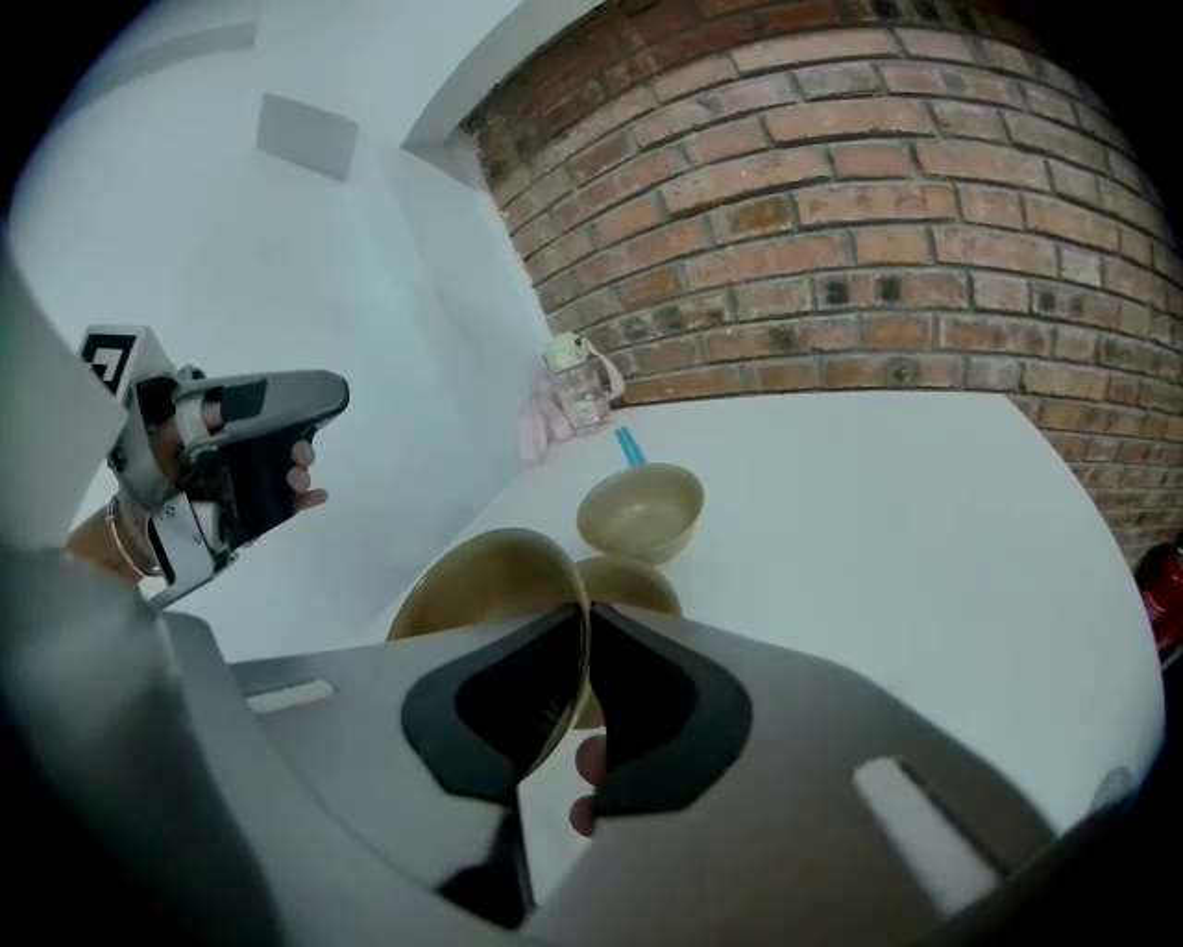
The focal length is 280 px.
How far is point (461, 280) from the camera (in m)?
0.41
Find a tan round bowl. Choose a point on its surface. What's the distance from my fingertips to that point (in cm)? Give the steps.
Where the fingertips would meet: at (572, 599), depth ≈ 10.7 cm
Tan round bowl: at (642, 515), depth ≈ 28.1 cm
Forward = object depth - fingertip depth = 28.1 - 10.7 = 17.4 cm
Right of the fingertips ≈ 6.1 cm
Down from the fingertips ≈ -0.5 cm
Total distance = sqrt(forward^2 + right^2 + down^2) = sqrt(17.4^2 + 6.1^2 + (-0.5)^2) = 18.4 cm
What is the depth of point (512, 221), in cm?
43.3
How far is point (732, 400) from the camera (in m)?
0.44
